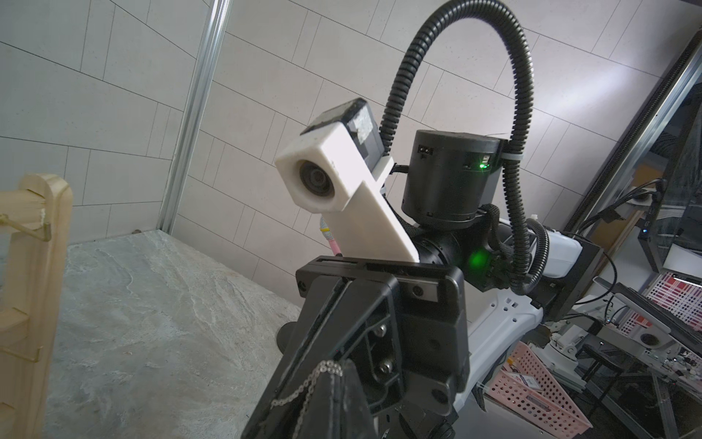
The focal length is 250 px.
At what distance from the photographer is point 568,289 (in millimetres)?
333

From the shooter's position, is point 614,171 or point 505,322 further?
point 614,171

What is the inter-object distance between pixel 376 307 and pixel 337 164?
0.218 feet

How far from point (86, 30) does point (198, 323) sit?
1.719ft

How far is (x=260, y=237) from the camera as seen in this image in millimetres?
719

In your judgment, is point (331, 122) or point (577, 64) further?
point (577, 64)

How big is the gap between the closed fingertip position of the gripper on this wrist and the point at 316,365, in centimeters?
1.5

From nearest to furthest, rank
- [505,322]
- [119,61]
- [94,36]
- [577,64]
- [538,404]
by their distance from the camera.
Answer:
[505,322]
[94,36]
[119,61]
[577,64]
[538,404]

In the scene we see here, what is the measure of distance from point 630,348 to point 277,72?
3.327 feet

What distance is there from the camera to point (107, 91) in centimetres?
48.8

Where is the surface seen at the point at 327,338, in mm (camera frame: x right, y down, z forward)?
(-6, 47, 113)

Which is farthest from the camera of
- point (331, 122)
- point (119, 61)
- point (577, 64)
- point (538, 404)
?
point (538, 404)

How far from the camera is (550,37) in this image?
0.533 metres

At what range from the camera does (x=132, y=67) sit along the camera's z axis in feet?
1.675

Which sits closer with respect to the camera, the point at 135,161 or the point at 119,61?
the point at 119,61

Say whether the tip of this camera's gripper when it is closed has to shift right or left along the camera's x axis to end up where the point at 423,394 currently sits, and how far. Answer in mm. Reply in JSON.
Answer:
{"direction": "right", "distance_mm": 45}

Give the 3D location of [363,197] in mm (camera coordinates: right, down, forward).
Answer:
(11, -15, 121)

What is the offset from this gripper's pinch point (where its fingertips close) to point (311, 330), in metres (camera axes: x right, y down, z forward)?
(-0.014, -0.004, 0.025)

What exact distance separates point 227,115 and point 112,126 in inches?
9.82

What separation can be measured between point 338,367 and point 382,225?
0.223ft

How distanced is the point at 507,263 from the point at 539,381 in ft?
2.555

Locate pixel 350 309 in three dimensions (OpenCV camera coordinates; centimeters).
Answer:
(0.4, 3.7, 12.0)

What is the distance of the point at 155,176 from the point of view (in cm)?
66.7

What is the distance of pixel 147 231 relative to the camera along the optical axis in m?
0.717

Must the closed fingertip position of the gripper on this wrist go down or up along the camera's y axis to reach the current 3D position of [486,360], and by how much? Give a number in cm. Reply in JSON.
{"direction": "down", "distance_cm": 13.1}

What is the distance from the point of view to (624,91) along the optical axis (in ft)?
1.732

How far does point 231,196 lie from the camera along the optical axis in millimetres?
715
